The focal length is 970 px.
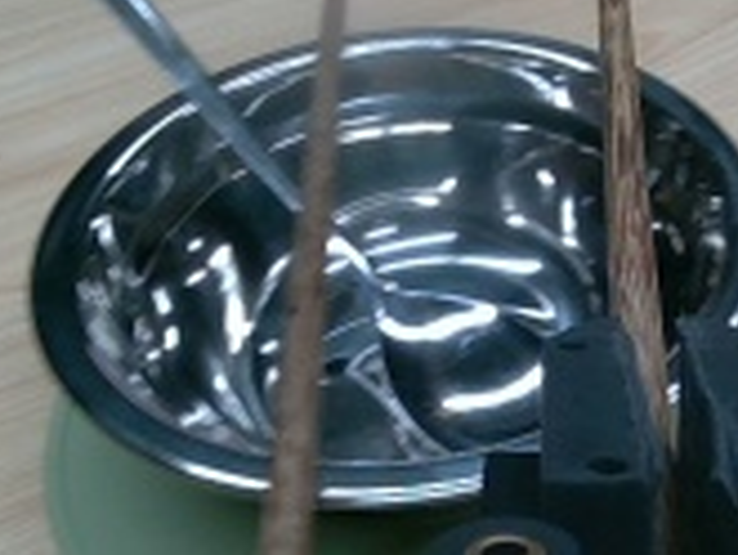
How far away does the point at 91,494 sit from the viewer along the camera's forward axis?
0.680 ft

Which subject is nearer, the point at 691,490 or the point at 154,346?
the point at 691,490

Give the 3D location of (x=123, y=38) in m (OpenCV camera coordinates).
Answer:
(-0.080, -0.080, 0.353)

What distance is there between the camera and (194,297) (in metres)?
0.211

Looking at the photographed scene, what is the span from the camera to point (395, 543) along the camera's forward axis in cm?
18.7

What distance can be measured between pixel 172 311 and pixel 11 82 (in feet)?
0.544

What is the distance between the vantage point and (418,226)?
22.7 cm

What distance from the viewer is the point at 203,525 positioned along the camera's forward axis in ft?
0.648

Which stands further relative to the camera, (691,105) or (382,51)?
(382,51)

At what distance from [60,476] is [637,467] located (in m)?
0.161

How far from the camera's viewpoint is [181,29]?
0.356 metres

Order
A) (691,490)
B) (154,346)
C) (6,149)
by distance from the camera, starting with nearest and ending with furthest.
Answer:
(691,490) < (154,346) < (6,149)

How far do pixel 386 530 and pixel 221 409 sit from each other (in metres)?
0.040

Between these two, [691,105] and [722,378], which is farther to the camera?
[691,105]

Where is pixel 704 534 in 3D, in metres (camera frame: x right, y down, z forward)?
(0.030, 0.023, 0.081)

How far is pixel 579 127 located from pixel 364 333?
0.067 meters

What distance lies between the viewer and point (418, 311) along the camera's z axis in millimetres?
210

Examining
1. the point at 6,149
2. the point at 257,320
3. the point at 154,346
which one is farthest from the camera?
the point at 6,149

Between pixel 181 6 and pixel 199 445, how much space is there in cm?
25.1

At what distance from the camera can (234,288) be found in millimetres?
218

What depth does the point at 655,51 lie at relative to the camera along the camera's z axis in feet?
1.031

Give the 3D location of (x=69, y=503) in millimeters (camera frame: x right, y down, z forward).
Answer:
(-59, 46, 207)

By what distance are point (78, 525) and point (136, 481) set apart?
1.4cm
